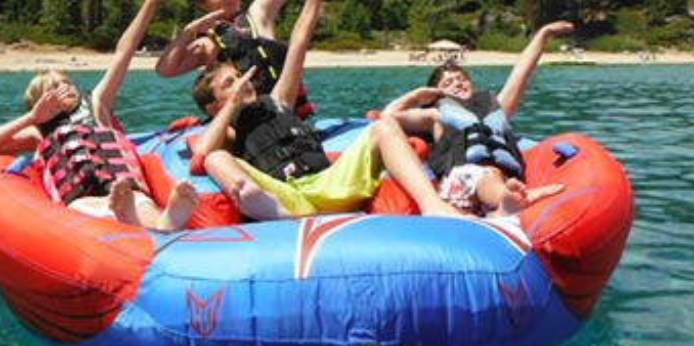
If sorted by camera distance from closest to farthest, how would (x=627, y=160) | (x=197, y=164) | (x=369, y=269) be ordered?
1. (x=369, y=269)
2. (x=197, y=164)
3. (x=627, y=160)

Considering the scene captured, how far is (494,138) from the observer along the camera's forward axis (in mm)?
4259

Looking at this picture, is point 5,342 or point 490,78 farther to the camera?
point 490,78

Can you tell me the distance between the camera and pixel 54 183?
4.15m

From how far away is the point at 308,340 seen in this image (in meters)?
2.86

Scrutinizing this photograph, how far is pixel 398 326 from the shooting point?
287 cm

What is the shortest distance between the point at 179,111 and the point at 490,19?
131ft

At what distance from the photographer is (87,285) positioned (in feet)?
9.85

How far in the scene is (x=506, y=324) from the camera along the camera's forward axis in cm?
298

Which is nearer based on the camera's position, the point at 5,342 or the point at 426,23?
the point at 5,342

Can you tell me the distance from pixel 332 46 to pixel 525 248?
36.5 metres

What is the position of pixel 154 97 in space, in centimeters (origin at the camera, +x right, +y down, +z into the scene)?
(-378, -148, 1742)

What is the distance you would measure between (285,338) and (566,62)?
33676 millimetres

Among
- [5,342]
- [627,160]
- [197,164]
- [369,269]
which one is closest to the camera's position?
[369,269]

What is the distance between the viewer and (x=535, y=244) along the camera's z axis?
314 centimetres

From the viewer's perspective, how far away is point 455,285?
9.56 feet

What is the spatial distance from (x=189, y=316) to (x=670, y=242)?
335 centimetres

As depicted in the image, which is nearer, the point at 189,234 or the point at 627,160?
the point at 189,234

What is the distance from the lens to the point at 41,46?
35.9m

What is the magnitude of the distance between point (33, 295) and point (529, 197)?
195 cm

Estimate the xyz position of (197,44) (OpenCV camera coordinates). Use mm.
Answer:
(-878, -759, 5228)

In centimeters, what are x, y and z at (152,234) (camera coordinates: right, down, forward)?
(-69, 22, 317)

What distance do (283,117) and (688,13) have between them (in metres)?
52.5
